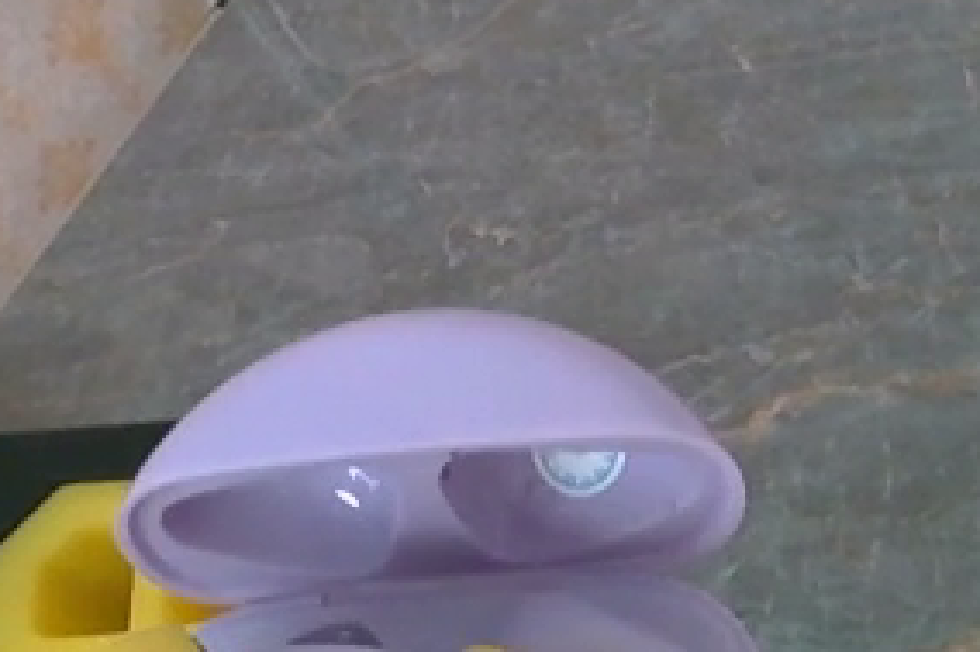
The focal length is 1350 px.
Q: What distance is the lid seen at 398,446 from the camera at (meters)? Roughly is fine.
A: 0.10 m
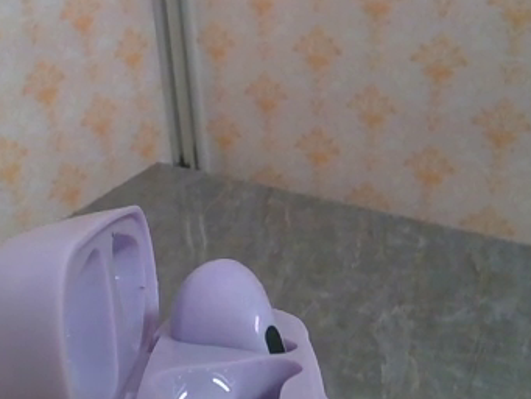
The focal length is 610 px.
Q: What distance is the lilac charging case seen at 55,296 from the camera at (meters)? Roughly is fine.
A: 0.06 m
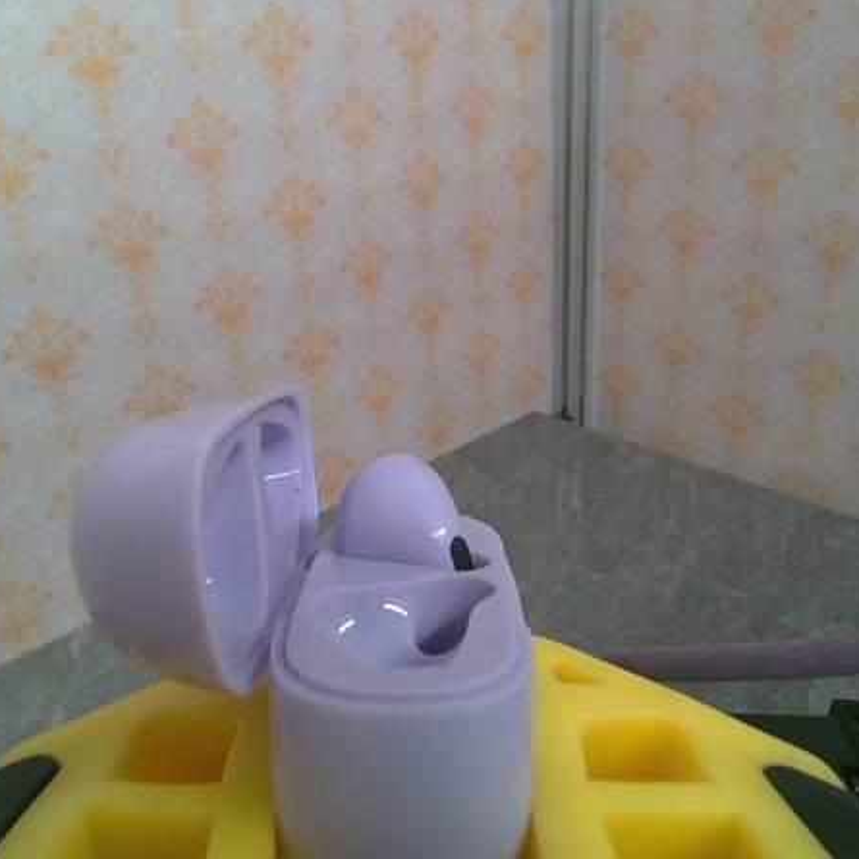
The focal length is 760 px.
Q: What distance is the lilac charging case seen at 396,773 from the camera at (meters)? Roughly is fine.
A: 0.05 m
